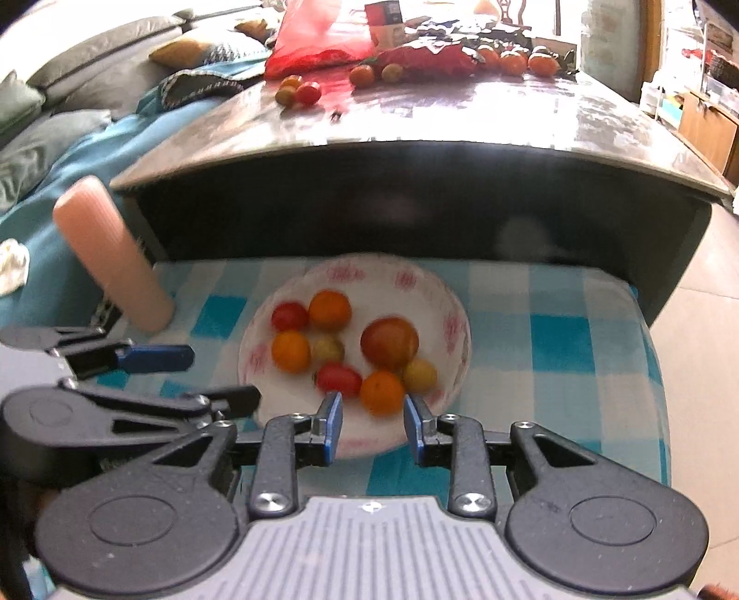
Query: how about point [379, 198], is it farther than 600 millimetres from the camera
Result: no
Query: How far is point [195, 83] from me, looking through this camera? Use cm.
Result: That's 51.0 centimetres.
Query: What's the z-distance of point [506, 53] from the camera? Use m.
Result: Depth: 0.355 metres.
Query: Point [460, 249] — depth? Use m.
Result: Its depth is about 0.303 metres.
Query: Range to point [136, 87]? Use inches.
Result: Close to 29.0 inches.
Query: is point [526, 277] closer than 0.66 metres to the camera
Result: yes
